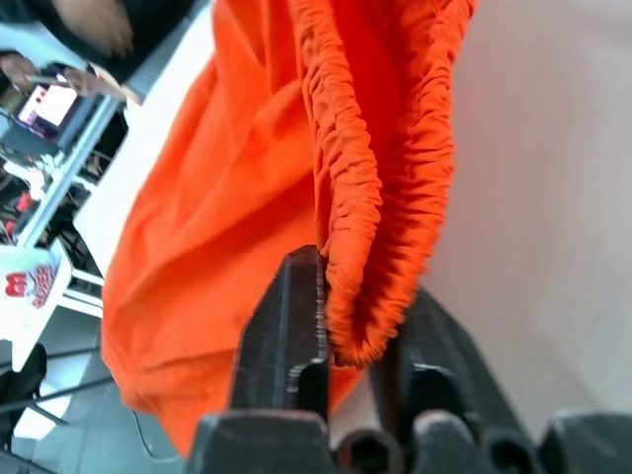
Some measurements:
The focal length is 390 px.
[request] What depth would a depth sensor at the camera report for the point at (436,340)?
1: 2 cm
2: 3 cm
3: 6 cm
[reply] 3
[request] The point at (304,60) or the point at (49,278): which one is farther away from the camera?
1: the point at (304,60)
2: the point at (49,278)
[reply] 2
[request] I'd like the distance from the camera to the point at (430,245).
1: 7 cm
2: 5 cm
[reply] 1
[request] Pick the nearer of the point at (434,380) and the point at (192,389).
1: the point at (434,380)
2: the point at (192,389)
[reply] 1
